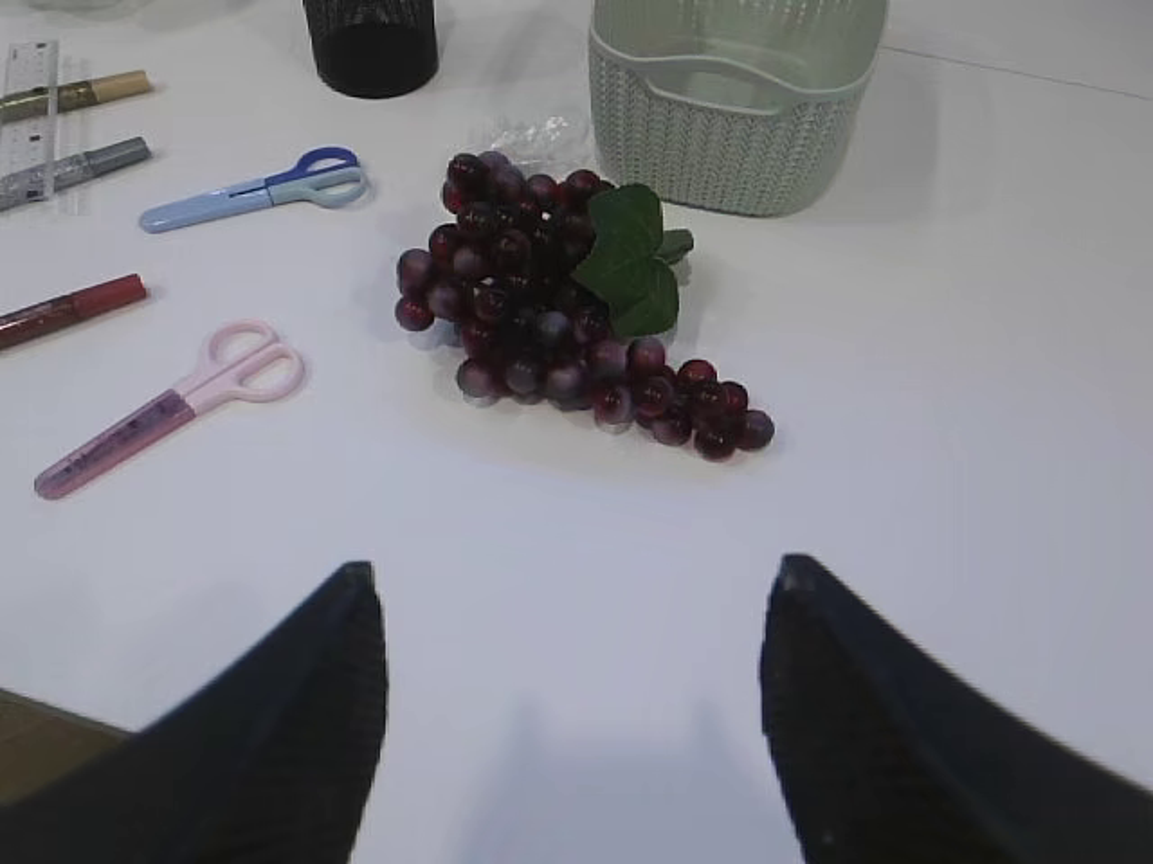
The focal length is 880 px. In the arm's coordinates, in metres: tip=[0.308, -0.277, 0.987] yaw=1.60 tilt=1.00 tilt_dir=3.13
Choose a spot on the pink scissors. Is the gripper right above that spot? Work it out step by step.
Pink scissors: pixel (218, 382)
Going straight down, the gripper lands at: (516, 820)
Offset right in the picture: about -0.142 m
Offset up in the picture: about 0.188 m
Picture right, in the arm's axes = (cos(yaw), sin(yaw)) = (cos(1.60), sin(1.60)) = (-0.029, 1.000)
Picture up, in the arm's axes = (-sin(yaw), cos(yaw)) = (-1.000, -0.029)
Move = offset right * picture right + offset up * picture up = -0.142 * (-0.029, 1.000) + 0.188 * (-1.000, -0.029) = (-0.184, -0.147) m
New position = tip + move = (0.308, -0.277) + (-0.184, -0.147) = (0.124, -0.424) m
Distance to move = sqrt((-0.184)^2 + (-0.147)^2) = 0.236 m
Lined up (within 0.02 m)? 0.236 >= 0.02, so no
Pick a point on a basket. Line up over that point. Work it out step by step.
Basket: pixel (726, 99)
Going straight down, the gripper lands at: (516, 820)
Offset right in the picture: about 0.100 m
Offset up in the picture: about 0.330 m
Picture right, in the arm's axes = (cos(yaw), sin(yaw)) = (cos(1.60), sin(1.60)) = (-0.029, 1.000)
Picture up, in the arm's axes = (-sin(yaw), cos(yaw)) = (-1.000, -0.029)
Move = offset right * picture right + offset up * picture up = 0.100 * (-0.029, 1.000) + 0.330 * (-1.000, -0.029) = (-0.333, 0.090) m
New position = tip + move = (0.308, -0.277) + (-0.333, 0.090) = (-0.025, -0.187) m
Distance to move = sqrt((-0.333)^2 + 0.090^2) = 0.345 m
Lined up before moving (within 0.02 m)? 0.345 >= 0.02, so no
